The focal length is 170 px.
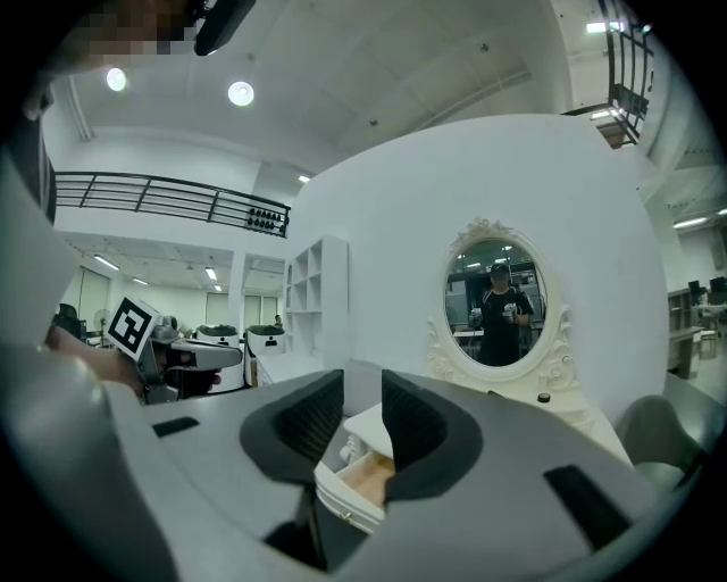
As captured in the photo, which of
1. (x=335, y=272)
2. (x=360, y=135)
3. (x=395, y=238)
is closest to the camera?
(x=395, y=238)

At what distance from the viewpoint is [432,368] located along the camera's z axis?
76.9 cm

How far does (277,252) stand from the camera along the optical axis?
2985 mm

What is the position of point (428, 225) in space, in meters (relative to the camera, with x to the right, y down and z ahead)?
(0.375, -0.361, 0.912)

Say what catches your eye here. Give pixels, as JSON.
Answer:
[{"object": "oval mirror", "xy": [496, 301]}]

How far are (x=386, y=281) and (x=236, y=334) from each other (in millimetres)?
2114

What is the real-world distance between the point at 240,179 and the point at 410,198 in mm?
3962

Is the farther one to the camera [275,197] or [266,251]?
[275,197]

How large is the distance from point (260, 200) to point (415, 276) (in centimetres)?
362.9

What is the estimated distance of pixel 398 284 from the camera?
105.3 centimetres

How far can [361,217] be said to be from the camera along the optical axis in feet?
4.55

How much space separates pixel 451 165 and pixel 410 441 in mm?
1190

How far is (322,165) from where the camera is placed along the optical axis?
3.87m

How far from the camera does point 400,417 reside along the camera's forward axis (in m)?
0.09

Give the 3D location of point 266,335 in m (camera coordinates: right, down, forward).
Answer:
(-1.321, 0.645, 2.115)

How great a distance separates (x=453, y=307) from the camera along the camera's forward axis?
0.76 meters

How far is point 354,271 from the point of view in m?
1.40

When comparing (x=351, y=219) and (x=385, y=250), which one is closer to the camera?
(x=385, y=250)
